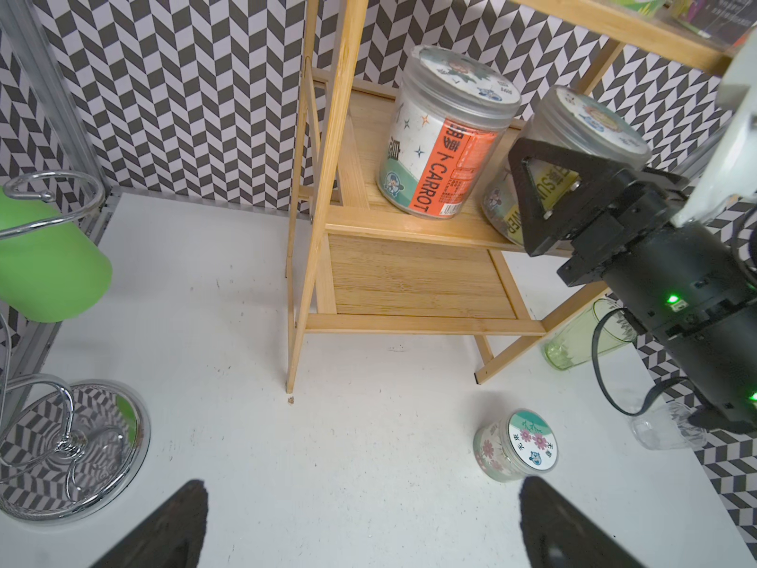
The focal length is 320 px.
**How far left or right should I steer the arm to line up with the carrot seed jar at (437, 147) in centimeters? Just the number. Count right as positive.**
6.1

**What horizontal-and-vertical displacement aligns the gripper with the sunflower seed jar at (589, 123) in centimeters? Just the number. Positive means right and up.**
(17.1, 9.5)

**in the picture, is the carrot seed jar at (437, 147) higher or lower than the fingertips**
higher

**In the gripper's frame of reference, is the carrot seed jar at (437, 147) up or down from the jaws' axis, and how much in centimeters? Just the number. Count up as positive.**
8.0

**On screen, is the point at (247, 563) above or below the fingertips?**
below

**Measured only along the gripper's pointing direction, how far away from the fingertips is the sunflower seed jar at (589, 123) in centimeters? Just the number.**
19.6

